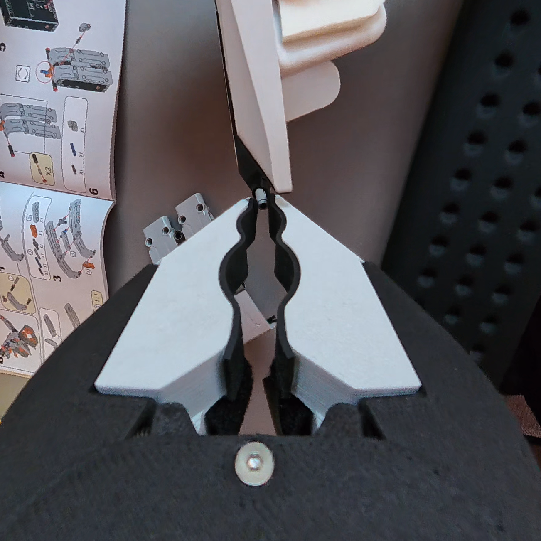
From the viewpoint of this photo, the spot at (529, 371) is thirty-eight centimetres away.
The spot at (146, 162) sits twenty-four centimetres from the camera.
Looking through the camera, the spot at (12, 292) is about twenty-nine centimetres away.
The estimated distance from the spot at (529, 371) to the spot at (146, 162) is forty-four centimetres.
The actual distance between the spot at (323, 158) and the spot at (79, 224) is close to nineteen centimetres.
